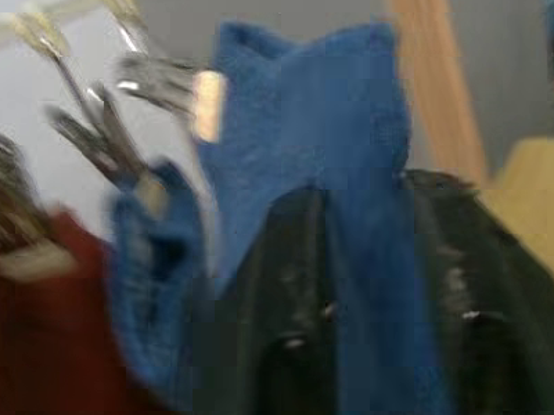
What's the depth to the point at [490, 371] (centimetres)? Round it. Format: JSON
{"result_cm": 6}
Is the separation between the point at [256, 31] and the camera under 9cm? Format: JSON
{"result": false}
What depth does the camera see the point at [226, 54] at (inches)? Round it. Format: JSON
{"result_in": 5}
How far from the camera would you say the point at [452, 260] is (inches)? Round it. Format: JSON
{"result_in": 3}
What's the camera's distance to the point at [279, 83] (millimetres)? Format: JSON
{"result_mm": 120}
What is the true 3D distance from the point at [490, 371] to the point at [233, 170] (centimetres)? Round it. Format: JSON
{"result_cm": 8}
